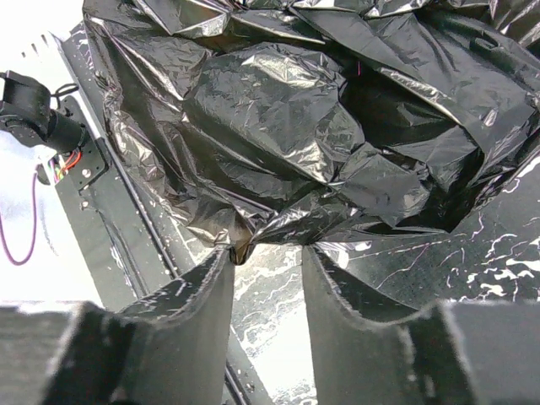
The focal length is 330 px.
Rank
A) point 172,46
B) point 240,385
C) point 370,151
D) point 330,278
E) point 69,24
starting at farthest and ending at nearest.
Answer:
point 69,24
point 240,385
point 172,46
point 370,151
point 330,278

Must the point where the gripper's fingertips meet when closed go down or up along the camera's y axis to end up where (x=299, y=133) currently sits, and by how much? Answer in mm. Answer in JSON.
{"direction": "up", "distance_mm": 48}

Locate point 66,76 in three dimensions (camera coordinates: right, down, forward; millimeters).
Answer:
(-417, -261, 658)

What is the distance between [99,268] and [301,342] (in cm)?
33.6

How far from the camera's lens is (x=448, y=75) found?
0.419 feet

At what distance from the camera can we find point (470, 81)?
0.126 metres

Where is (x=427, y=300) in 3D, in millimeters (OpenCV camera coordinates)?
(177, 109, 378)

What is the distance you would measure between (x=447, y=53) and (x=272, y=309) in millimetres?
362

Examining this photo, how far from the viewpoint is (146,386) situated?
0.052m

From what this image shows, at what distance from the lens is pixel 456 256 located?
37.9 centimetres

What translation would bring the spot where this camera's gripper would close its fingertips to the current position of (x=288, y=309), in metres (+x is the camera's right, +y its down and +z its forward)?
(0.022, 0.112, 0.273)

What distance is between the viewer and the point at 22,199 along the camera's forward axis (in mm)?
614

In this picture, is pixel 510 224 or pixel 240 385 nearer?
pixel 510 224

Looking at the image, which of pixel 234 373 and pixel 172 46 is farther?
pixel 234 373

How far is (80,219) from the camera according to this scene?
55.3cm

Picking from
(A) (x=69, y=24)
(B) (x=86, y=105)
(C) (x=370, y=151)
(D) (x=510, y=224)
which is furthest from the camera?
(A) (x=69, y=24)

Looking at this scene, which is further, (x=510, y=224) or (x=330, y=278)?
(x=510, y=224)

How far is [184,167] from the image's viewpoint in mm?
159

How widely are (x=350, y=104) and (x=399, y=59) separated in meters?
0.026

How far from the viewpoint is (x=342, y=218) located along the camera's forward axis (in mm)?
130

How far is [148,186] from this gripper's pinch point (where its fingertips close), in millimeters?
66

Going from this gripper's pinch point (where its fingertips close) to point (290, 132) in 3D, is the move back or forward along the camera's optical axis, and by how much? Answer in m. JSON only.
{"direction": "back", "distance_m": 0.018}

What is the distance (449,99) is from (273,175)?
74mm

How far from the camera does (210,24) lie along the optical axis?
181 mm

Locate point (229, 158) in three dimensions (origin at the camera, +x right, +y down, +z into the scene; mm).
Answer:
(-20, -22, 150)

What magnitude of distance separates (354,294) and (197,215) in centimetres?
8.8

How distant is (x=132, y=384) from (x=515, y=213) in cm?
43.9
